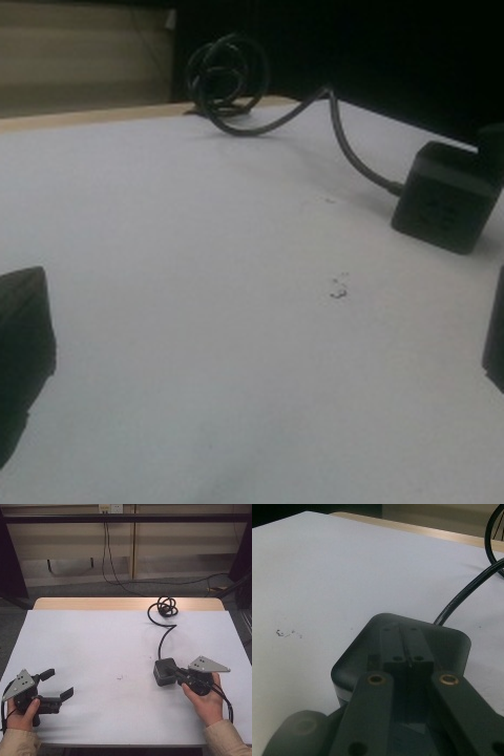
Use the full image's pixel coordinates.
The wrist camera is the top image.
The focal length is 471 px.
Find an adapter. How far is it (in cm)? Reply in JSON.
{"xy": [451, 195], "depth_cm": 31.3}
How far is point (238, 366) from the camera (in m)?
0.207
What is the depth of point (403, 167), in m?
0.475
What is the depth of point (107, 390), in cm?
18.6
